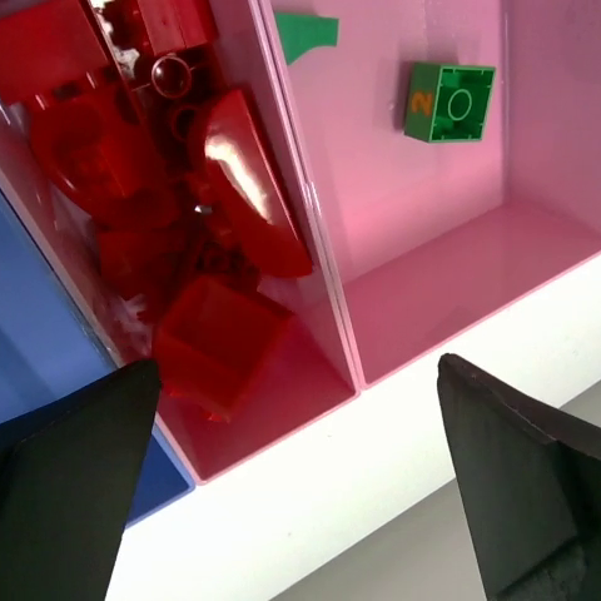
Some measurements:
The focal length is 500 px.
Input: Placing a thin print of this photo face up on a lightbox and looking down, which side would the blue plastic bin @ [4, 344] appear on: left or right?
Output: left
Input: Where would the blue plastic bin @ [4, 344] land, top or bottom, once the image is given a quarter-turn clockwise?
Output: top
